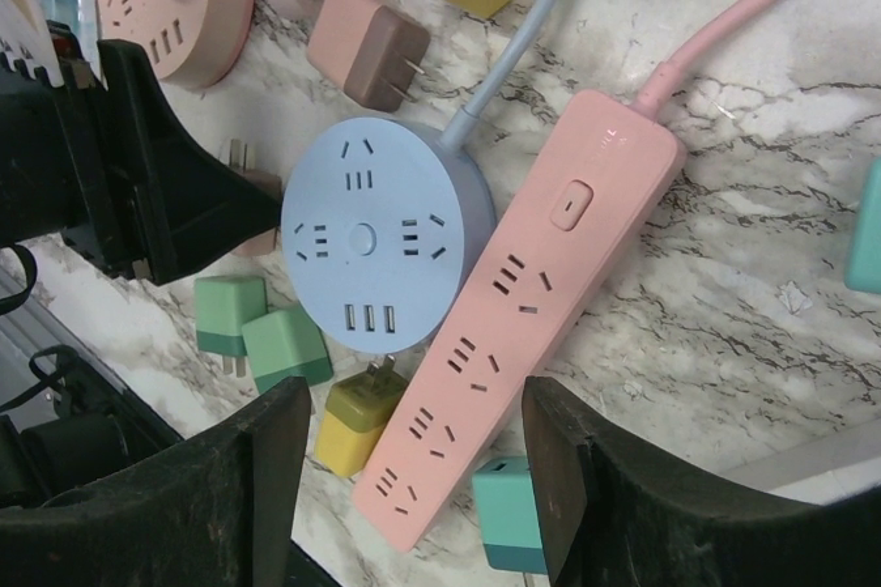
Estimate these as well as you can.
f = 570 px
> quick one: does the long pink power strip have to move left or right to line up with the gripper? Format: JSON
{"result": "left"}
> Would the fingertips end up beyond the long pink power strip if the gripper moved forward exactly 20 centimeters? Format: JSON
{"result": true}
